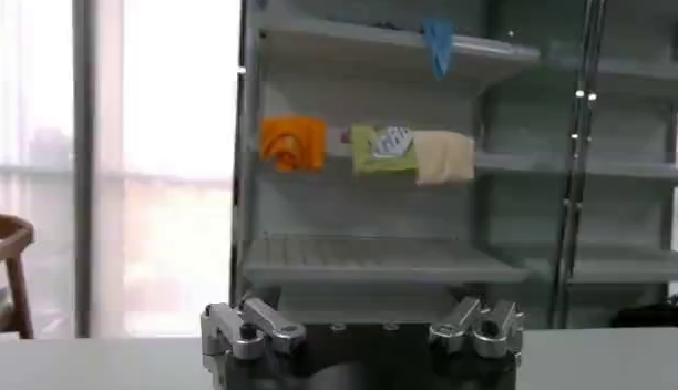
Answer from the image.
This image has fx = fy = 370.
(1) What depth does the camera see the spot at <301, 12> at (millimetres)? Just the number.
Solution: 1423
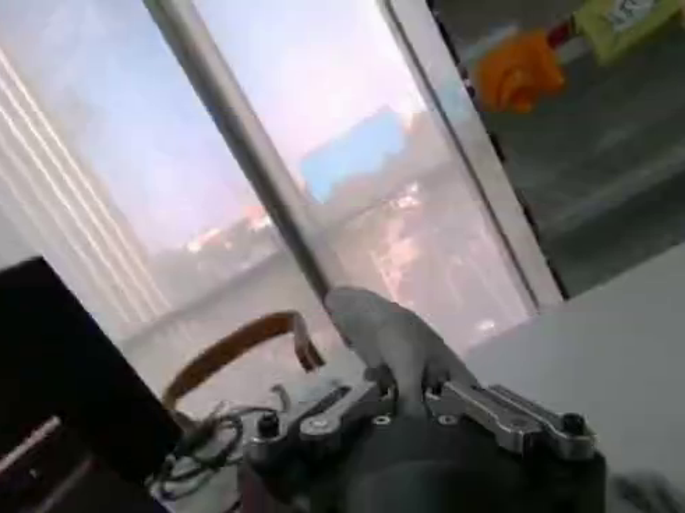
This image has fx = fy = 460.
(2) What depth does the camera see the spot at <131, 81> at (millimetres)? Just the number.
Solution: 1756
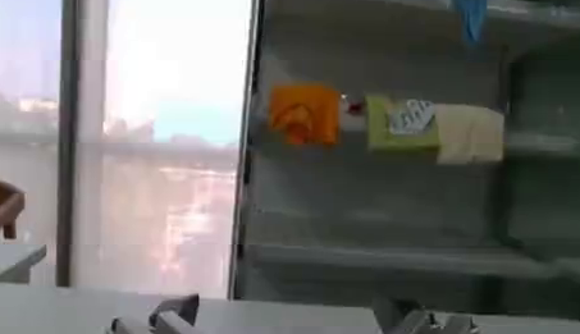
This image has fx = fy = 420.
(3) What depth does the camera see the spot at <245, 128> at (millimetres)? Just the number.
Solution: 1019
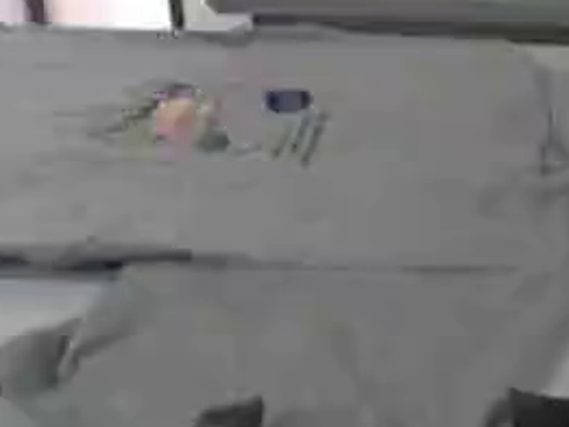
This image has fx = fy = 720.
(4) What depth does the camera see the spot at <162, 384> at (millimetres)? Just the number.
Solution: 258
